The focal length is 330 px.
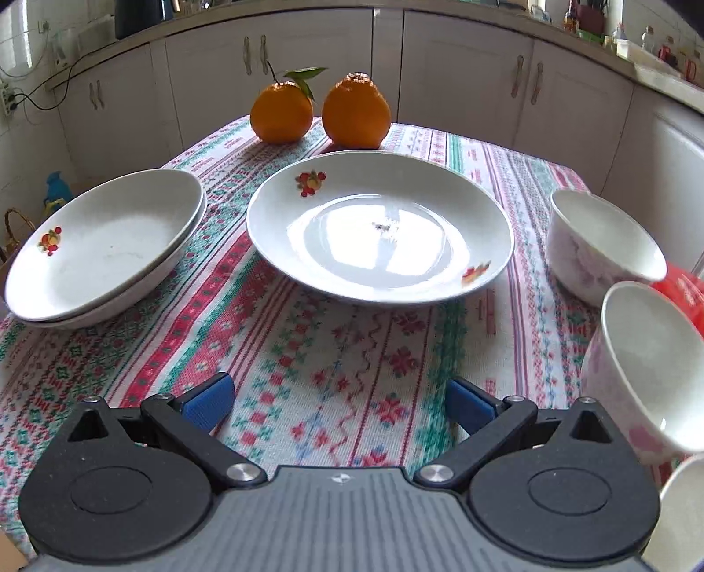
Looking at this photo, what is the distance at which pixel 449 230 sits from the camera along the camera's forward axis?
243 mm

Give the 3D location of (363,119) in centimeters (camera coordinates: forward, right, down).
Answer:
(32.1, 2.4, -20.1)

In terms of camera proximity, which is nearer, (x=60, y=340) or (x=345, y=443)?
(x=345, y=443)

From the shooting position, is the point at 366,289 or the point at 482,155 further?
the point at 482,155

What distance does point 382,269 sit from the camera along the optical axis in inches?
8.41

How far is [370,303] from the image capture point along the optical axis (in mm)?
152

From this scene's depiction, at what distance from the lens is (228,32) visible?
2.444 feet

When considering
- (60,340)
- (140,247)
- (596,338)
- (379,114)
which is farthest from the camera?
(379,114)

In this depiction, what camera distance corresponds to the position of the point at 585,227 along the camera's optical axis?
0.22 meters

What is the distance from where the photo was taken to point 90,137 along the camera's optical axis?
110.5 cm

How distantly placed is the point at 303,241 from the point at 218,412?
0.461 feet

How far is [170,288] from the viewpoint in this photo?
0.20 m

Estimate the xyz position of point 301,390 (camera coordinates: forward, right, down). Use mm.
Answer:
(155, -19, 43)

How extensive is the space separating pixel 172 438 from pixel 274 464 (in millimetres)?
73

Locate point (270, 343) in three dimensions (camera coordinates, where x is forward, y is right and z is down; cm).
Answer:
(17.3, -3.8, 2.2)

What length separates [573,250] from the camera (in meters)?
0.17

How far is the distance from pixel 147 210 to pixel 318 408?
9.08 inches

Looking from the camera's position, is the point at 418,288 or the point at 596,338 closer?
the point at 596,338

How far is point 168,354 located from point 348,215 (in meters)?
0.17

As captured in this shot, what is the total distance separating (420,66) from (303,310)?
3.025 feet

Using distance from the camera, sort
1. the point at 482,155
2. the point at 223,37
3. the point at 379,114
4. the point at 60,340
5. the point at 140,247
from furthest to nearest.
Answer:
the point at 223,37 → the point at 482,155 → the point at 379,114 → the point at 140,247 → the point at 60,340

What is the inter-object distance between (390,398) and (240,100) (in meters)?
1.14

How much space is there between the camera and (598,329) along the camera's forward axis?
124mm
